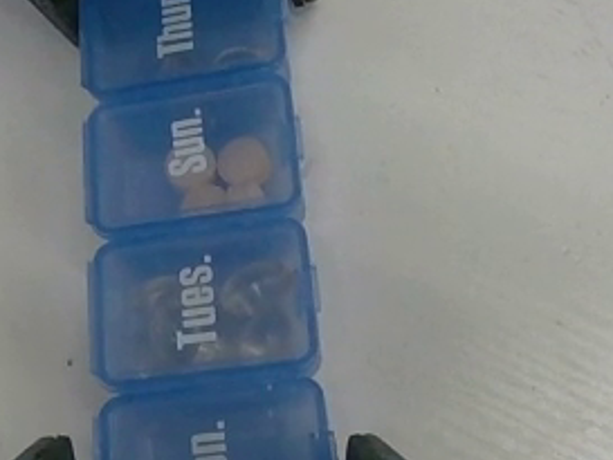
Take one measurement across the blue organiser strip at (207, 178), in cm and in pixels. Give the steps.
Real size: about 4.0 cm
Edges: (87, 185), (300, 173)
Size in pixels = sqrt((300 - 87)^2 + (185 - 173)^2) = 213 px
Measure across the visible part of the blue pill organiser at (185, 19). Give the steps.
Real size: about 3.9 cm
Edges: (81, 36), (280, 4)
Size in pixels = sqrt((280 - 81)^2 + (36 - 4)^2) = 202 px
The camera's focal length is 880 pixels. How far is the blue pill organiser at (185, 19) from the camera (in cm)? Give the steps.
Depth = focal length * real size / size in pixels = 880 * 3.9 / 202 = 17.0 cm
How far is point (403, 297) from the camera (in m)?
0.165
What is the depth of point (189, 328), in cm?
15.4
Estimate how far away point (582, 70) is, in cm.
17.0
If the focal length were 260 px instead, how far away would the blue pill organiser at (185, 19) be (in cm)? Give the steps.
Depth = focal length * real size / size in pixels = 260 * 3.9 / 202 = 5.0 cm
